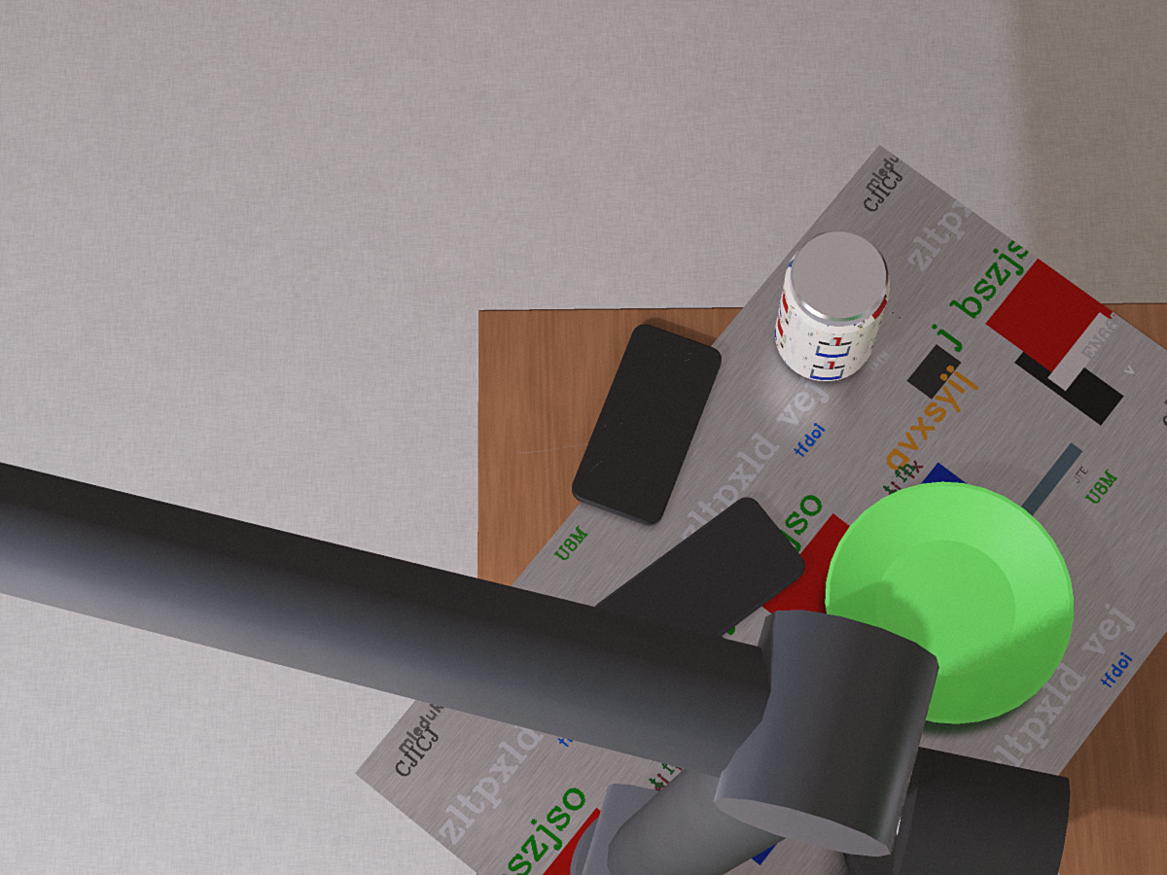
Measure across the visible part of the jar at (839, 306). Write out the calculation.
Real size ≈ 7.6 cm
Edge pixels: (781, 295), (882, 315)
Size in the image = √((882 − 781)² + (315 − 295)²) = 103 px
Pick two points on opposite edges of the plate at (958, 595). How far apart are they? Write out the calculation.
Real size ≈ 18.4 cm
Edge pixels: (874, 505), (1043, 686)
Size in the image = √((1043 − 874)² + (686 − 505)²) = 248 px
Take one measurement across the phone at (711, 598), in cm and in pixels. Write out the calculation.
Real size ≈ 7.5 cm
Edge pixels: (673, 547), (732, 627)
Size in the image = √((732 − 673)² + (627 − 547)²) = 99 px
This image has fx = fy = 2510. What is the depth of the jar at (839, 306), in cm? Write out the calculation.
Depth = focal length × real size ÷ size in the image = 2510 × 7.6 ÷ 103 = 185.2 cm
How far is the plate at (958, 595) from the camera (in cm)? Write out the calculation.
Depth = focal length × real size ÷ size in the image = 2510 × 18.4 ÷ 248 = 186.2 cm
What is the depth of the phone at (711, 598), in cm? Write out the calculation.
Depth = focal length × real size ÷ size in the image = 2510 × 7.5 ÷ 99 = 190.2 cm
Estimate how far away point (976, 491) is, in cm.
189.7
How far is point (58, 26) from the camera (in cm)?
283.6
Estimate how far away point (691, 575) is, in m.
1.896
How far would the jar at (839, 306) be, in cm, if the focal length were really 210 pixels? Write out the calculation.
Depth = focal length × real size ÷ size in the image = 210 × 7.6 ÷ 103 = 15.5 cm
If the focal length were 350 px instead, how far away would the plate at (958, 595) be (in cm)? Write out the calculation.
Depth = focal length × real size ÷ size in the image = 350 × 18.4 ÷ 248 = 26.0 cm
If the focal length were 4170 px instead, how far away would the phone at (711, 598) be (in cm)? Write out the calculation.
Depth = focal length × real size ÷ size in the image = 4170 × 7.5 ÷ 99 = 315.9 cm
